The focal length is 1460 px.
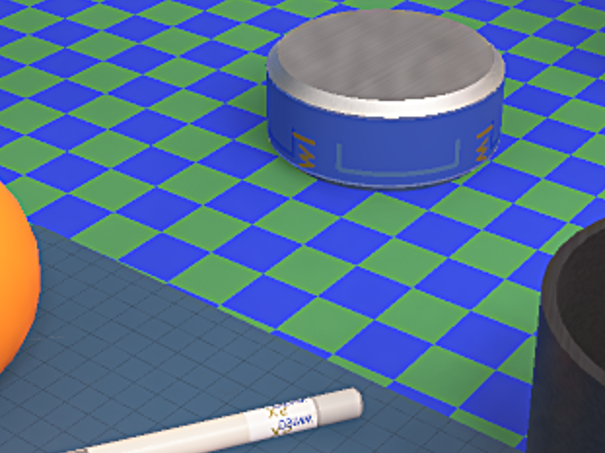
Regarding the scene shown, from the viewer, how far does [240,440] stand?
38.4 cm

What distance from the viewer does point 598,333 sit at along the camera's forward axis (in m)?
0.326

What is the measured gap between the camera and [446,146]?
19.34 inches

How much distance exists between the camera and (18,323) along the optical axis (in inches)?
15.10
